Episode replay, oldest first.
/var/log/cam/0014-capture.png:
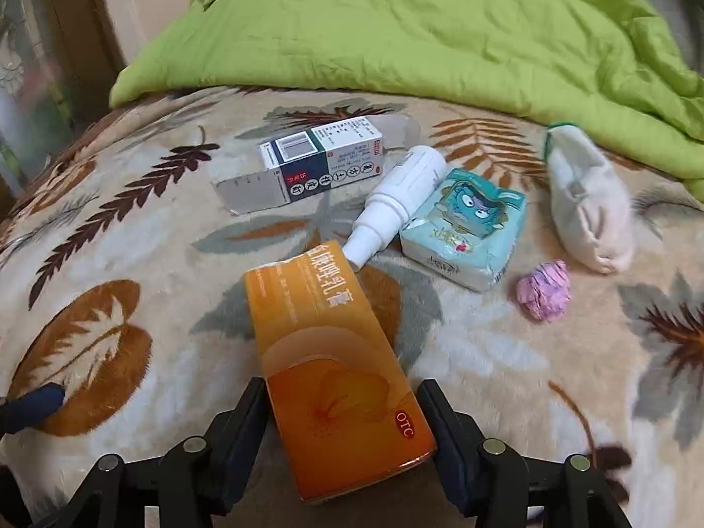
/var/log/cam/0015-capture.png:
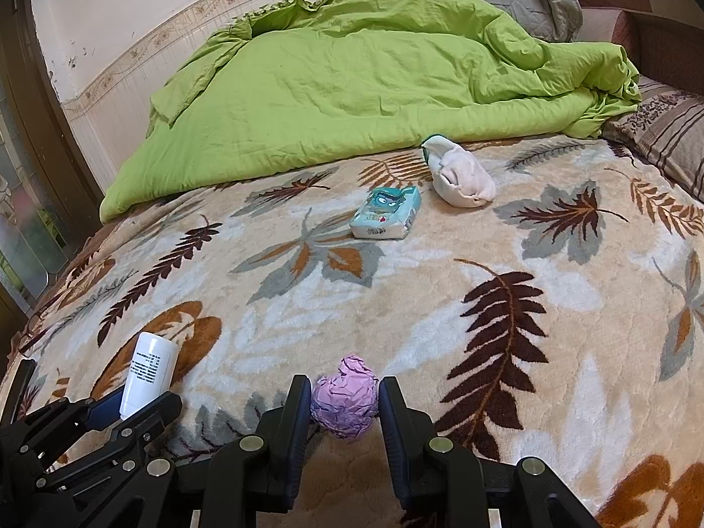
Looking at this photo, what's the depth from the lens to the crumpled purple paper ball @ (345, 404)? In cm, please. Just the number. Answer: 11.2
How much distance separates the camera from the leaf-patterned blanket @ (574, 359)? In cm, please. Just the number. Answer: 13.7
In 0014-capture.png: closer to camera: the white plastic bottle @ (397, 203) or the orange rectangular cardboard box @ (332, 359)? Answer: orange rectangular cardboard box
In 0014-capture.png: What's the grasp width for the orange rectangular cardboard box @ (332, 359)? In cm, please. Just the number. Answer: 4.5
